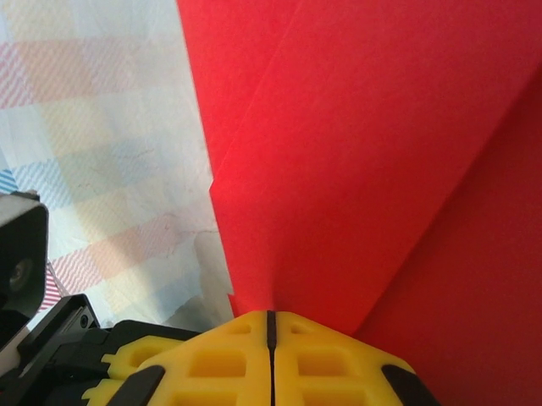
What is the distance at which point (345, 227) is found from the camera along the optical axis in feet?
0.215

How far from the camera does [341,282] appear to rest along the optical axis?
7.2 cm

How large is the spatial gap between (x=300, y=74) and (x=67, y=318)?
148 millimetres

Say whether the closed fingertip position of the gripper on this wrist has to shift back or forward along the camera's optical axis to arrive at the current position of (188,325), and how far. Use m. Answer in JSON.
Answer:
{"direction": "forward", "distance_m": 0.071}

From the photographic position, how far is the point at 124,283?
228mm

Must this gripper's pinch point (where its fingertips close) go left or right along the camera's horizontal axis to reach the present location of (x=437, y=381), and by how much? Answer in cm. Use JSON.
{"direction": "right", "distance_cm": 3.2}

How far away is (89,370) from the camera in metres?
0.112

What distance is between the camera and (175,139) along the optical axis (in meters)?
0.108

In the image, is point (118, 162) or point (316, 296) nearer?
point (316, 296)

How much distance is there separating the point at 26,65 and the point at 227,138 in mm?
197

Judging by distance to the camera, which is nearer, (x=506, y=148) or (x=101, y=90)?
(x=506, y=148)

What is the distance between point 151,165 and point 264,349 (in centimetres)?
8.7

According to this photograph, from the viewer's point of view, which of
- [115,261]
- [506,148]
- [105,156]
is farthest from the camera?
[115,261]

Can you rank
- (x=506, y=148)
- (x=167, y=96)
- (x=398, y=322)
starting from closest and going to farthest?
(x=506, y=148) < (x=398, y=322) < (x=167, y=96)

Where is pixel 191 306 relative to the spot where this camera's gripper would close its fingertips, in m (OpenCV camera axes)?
(-0.036, 0.012, 0.059)

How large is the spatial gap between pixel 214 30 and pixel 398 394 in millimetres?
81

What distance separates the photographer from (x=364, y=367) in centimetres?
6.1

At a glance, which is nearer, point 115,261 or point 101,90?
point 101,90

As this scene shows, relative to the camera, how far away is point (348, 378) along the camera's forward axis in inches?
2.28

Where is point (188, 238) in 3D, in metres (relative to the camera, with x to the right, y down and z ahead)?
(-0.030, 0.013, 0.128)

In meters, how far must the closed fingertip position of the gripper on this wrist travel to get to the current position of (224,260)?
0.030

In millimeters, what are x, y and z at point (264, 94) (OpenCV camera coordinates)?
(0, -22, 68)

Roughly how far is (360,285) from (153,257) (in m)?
0.122

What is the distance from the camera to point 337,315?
3.03 inches

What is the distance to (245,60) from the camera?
2.80 inches

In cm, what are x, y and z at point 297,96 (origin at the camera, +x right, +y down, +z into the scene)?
(0.6, -2.0, 6.3)
